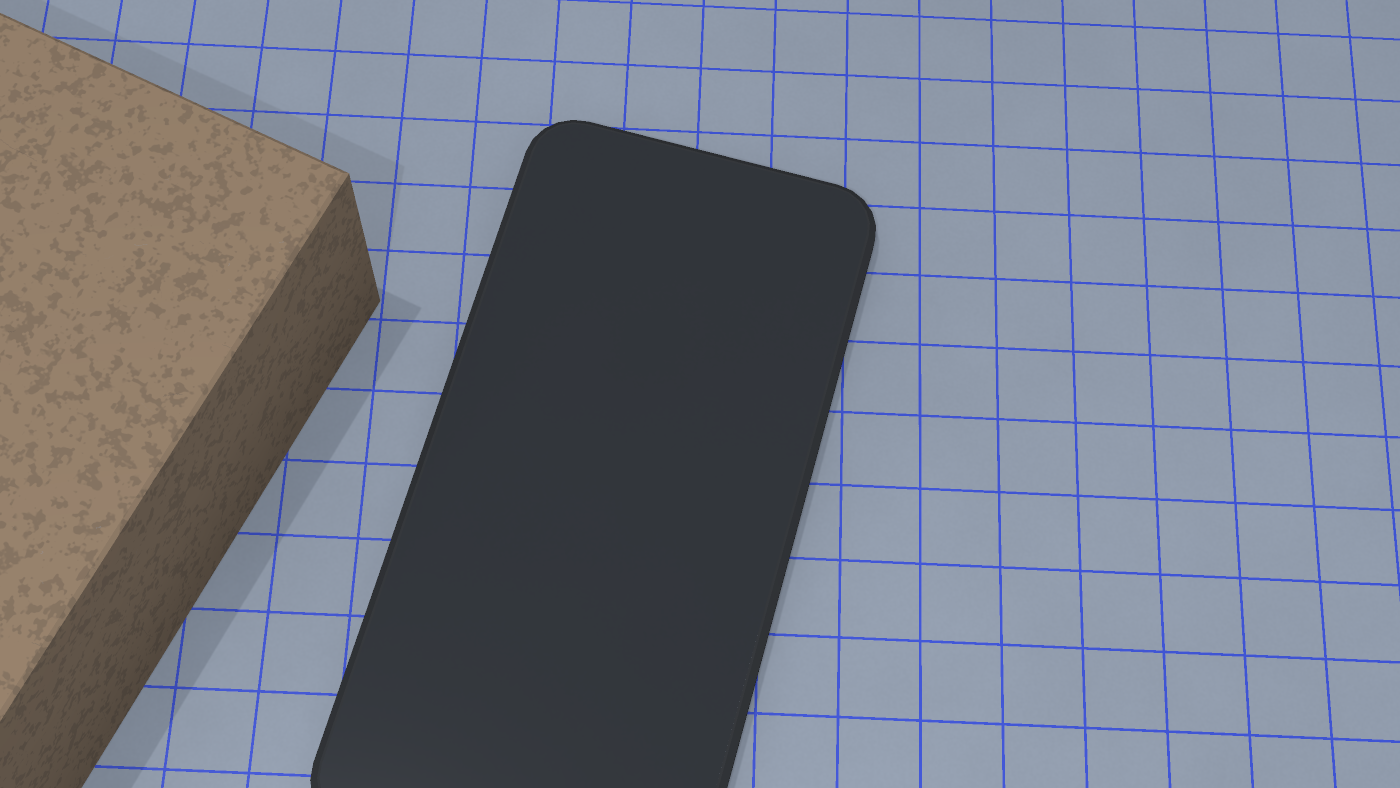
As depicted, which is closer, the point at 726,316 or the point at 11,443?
the point at 11,443

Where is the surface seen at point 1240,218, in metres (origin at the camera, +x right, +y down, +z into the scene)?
(0.118, -0.038, 0.483)

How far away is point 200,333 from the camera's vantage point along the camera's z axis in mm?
402

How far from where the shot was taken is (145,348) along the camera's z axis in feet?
1.313

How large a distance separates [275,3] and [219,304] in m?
0.118

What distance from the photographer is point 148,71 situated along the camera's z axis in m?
0.489

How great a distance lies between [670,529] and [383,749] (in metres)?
0.071

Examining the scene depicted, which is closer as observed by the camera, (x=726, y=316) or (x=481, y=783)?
(x=481, y=783)

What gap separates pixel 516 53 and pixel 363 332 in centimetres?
7.5

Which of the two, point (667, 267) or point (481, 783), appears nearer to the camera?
point (481, 783)

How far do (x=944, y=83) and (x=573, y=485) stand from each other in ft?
0.422

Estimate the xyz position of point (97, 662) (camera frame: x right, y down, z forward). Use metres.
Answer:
(-0.110, 0.049, 0.404)

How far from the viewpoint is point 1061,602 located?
1.466 ft

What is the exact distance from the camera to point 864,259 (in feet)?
1.534

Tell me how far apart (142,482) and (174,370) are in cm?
2.2

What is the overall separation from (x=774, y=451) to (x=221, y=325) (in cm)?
11.5

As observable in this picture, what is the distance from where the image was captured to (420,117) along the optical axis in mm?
487

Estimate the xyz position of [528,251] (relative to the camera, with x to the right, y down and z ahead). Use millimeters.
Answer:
(-36, -30, 465)

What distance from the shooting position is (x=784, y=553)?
44.1 centimetres

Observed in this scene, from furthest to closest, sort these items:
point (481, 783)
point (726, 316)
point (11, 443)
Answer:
point (726, 316) → point (481, 783) → point (11, 443)

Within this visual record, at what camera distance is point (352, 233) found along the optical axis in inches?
17.04

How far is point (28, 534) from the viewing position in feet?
1.266

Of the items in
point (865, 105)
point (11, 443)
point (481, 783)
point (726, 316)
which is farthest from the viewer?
point (865, 105)
